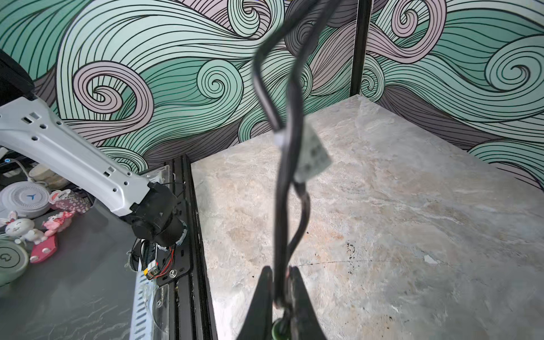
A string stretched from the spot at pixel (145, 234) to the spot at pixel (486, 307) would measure 59.2 centimetres.
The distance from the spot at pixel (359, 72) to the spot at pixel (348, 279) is 72.8 centimetres.
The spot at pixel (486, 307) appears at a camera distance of 30.2 centimetres.
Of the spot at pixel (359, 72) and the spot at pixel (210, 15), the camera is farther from the spot at pixel (359, 72).
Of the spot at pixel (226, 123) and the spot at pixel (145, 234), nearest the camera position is the spot at pixel (145, 234).
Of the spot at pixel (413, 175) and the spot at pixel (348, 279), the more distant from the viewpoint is the spot at pixel (413, 175).
